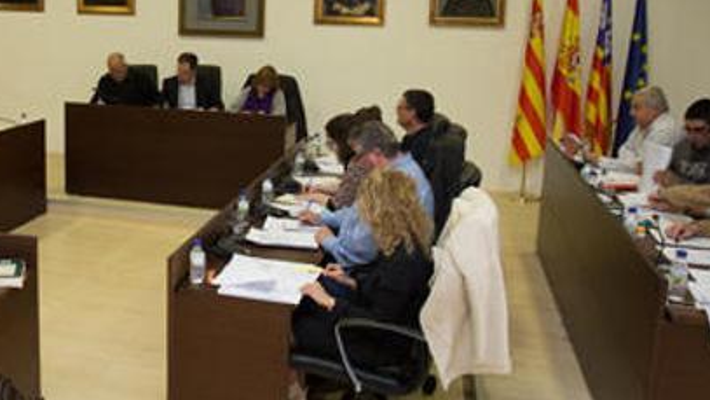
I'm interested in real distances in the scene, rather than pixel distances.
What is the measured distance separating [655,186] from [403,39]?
343 centimetres

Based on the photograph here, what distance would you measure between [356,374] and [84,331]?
195 cm

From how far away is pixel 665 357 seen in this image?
3.07 m

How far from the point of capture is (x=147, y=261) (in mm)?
5502

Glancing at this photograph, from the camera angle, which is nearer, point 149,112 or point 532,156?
point 149,112

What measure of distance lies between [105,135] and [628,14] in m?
4.80

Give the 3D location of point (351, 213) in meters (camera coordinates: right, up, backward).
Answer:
(-0.03, -0.06, -3.55)

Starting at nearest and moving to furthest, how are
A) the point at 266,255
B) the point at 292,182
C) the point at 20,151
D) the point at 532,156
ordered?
the point at 266,255, the point at 292,182, the point at 20,151, the point at 532,156

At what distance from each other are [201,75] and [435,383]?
443 cm

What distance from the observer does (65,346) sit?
4.11 m

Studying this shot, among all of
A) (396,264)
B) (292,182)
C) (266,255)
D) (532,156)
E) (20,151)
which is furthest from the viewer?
(532,156)

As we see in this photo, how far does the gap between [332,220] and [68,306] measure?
1.86 meters

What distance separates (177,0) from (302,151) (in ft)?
10.7

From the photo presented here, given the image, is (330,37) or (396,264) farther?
(330,37)

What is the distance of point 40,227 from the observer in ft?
20.2

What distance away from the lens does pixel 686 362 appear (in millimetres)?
3064

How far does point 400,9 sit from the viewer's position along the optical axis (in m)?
7.76

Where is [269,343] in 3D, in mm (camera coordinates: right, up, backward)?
(-337, -545, -3101)

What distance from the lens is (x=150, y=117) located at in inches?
257

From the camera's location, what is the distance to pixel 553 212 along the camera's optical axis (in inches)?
226

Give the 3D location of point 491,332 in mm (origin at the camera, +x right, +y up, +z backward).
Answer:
(455, -459, -3008)

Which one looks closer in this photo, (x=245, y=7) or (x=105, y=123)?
(x=105, y=123)

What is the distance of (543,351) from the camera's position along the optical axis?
182 inches
